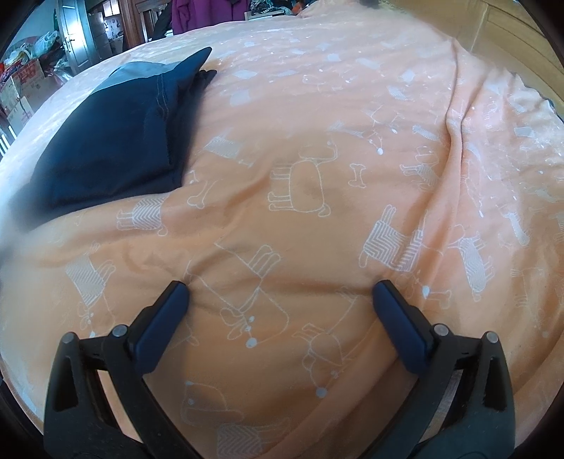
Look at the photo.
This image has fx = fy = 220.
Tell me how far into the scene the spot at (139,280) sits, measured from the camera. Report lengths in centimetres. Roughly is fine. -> 10 cm
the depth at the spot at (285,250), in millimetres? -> 112 mm
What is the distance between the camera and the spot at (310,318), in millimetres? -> 96 mm
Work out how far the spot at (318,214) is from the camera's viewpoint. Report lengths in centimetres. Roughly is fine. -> 12 cm
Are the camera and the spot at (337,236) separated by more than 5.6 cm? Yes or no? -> yes
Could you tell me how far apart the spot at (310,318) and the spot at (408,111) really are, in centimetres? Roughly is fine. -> 24 cm
